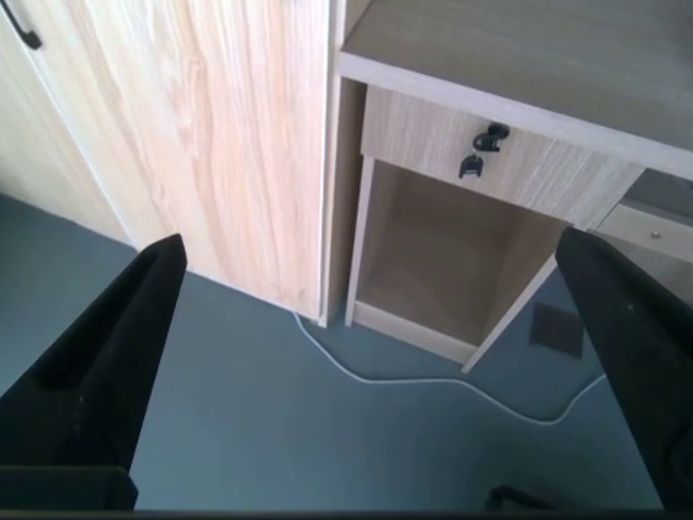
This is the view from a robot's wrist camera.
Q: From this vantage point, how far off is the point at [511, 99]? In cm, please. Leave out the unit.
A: 45.2
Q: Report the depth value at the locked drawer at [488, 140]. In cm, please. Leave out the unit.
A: 48.8
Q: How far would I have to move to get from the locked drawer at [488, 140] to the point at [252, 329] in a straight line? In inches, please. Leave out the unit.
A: 29.7
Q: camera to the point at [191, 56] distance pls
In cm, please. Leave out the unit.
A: 53.7
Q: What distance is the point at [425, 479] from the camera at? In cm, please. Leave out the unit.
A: 94.1
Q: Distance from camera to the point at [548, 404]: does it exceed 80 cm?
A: Yes.
